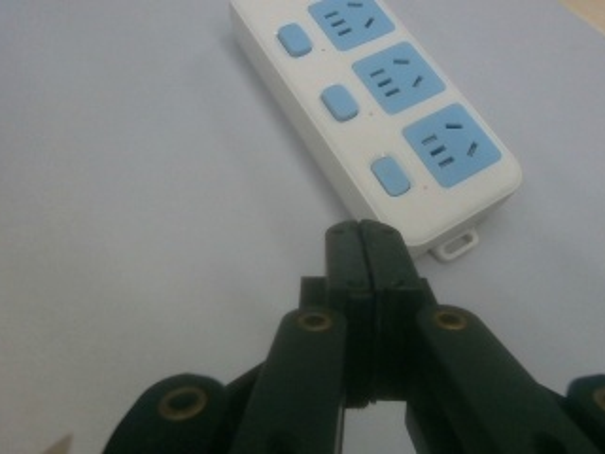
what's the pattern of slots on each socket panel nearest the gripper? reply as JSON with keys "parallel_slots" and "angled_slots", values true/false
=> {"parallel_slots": true, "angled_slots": true}
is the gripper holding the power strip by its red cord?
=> No, there's no red cord in view and the gripper jaws are closed in front of the power strip.
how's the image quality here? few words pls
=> Soft, slightly hazy and dim
What depth does the camera see the spot at (371, 269) at in meters? Reply in plain English.
=> Approximately 0.088 metres.
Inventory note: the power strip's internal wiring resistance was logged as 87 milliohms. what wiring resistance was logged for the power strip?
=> The power strip's wiring resistance was logged as 87 milliohms.
what's the real distance the spot at (371, 269) to the power strip at (377, 118)
Measure in meters. Reply in plain English.
=> Around 0.113 metres.
